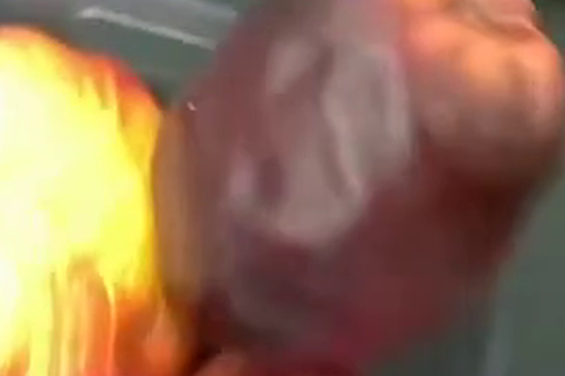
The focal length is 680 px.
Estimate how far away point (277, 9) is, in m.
0.098
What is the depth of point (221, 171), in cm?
10.4
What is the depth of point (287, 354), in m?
0.124
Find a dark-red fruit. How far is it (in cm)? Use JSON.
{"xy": [362, 138], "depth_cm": 8.6}
